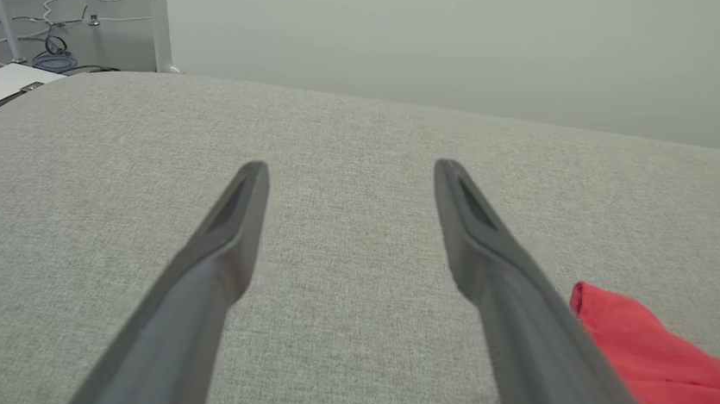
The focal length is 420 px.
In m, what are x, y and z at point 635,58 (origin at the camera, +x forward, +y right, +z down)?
(0.636, 0.419, -0.219)

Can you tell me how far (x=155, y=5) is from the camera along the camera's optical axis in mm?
623

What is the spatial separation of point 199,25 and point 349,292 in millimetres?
577

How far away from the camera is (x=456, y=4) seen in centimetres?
59.5

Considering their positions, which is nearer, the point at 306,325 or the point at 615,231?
the point at 306,325

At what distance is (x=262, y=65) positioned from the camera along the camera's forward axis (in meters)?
0.68

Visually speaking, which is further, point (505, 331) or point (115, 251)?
point (115, 251)

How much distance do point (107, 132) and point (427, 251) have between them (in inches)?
10.92

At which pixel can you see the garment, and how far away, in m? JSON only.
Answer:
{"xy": [698, 393], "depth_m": 0.213}

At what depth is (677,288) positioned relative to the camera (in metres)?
0.29

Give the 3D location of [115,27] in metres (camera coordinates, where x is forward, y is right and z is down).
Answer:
(1.382, -0.883, -0.626)

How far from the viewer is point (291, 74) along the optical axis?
2.261 feet

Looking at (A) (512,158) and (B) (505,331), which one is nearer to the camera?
(B) (505,331)

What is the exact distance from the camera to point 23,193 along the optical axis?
0.893 feet

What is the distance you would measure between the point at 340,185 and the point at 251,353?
0.14 m

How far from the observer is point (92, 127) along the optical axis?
341 mm

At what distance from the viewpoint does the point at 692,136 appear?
718 millimetres

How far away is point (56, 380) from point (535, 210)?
12.44 inches
